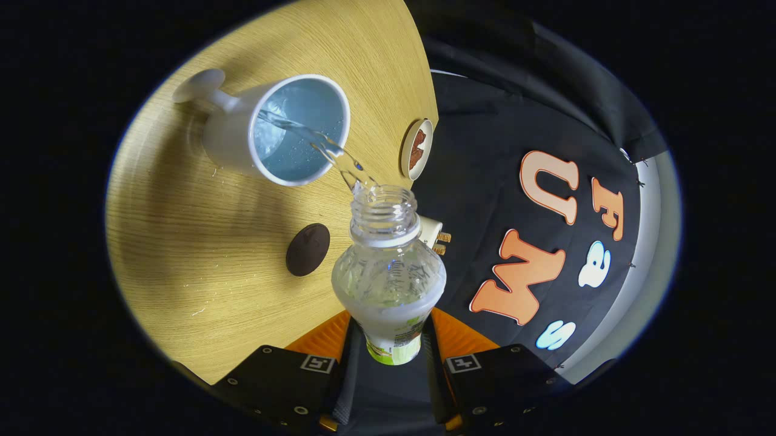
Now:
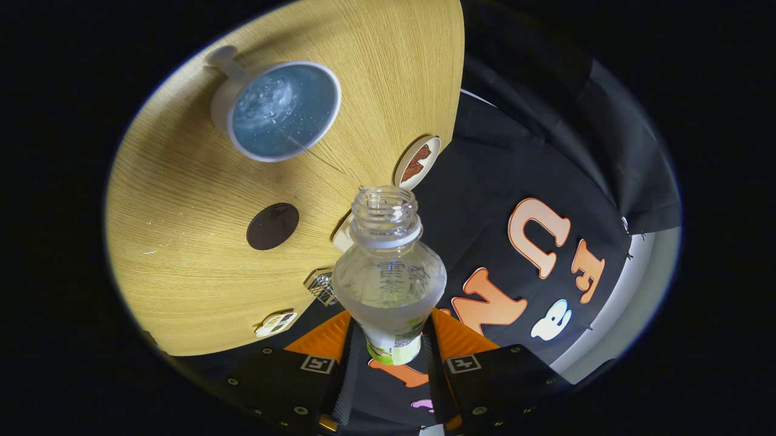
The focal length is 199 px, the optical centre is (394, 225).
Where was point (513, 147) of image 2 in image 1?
[496, 108]
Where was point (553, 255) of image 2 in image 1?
[572, 200]
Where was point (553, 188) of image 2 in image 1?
[548, 137]
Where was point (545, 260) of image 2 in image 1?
[566, 206]
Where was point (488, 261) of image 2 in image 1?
[514, 221]
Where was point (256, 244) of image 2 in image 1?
[297, 271]
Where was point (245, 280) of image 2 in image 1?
[299, 308]
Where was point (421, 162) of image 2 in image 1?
[420, 147]
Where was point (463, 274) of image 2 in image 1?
[495, 240]
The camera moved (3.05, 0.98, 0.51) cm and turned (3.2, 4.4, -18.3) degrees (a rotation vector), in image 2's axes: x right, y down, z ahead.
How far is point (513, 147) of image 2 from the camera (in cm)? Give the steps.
Same point in image 1: (496, 108)
Lens distortion: too large to triangulate
Depth ≈ 80.3 cm
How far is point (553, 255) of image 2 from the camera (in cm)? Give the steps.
Same point in image 1: (572, 200)
Lens distortion: too large to triangulate
Depth ≈ 64.4 cm
